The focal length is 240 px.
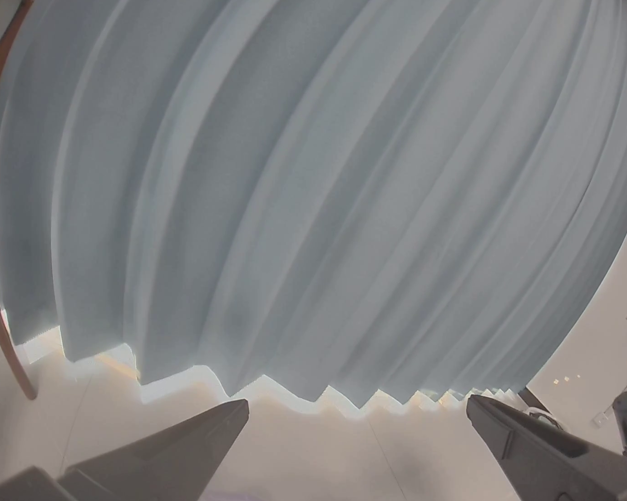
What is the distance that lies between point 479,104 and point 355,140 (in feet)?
0.96

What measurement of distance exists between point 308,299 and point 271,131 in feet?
1.12

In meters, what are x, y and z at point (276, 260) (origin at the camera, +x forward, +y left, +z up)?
(0.410, 0.064, -0.016)

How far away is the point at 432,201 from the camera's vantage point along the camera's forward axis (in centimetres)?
42.1

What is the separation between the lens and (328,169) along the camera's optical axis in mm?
363

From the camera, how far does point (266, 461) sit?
412 millimetres

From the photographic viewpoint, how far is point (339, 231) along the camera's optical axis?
46.0 cm

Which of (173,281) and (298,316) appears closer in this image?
(173,281)

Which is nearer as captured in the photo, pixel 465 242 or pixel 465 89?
pixel 465 89

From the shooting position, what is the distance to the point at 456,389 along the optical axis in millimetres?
767

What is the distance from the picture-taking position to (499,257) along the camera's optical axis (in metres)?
0.54

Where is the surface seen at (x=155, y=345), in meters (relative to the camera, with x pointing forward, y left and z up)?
(0.428, 0.336, -0.183)

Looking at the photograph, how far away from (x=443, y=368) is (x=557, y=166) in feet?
2.54

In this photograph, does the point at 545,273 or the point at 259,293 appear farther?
the point at 545,273

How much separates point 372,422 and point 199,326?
23.16 inches

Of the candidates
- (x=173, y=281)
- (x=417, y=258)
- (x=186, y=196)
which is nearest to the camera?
(x=186, y=196)

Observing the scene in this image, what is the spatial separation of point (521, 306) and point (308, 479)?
88.5 centimetres

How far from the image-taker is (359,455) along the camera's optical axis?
48.3 centimetres

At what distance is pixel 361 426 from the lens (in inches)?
23.03

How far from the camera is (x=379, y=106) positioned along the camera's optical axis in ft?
1.07

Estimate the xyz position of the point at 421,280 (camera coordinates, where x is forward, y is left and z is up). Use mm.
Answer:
(517, -254, -67)

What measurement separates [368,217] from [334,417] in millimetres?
583

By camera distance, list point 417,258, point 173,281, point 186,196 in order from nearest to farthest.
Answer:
point 186,196
point 173,281
point 417,258
